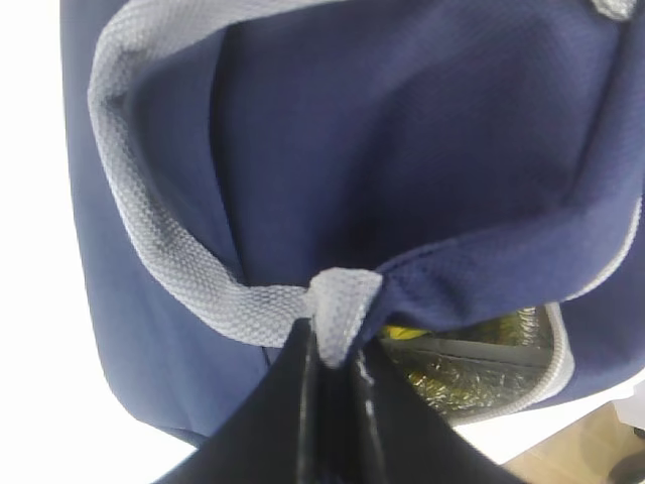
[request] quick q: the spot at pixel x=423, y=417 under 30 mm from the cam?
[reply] No
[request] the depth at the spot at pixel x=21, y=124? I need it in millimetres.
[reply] 224 mm
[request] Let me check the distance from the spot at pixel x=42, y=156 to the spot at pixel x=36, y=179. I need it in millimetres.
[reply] 11 mm
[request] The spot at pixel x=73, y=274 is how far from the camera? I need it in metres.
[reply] 0.238 m
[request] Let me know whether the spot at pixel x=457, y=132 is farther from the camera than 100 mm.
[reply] Yes
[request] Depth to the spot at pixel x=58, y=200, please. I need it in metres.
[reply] 0.234 m
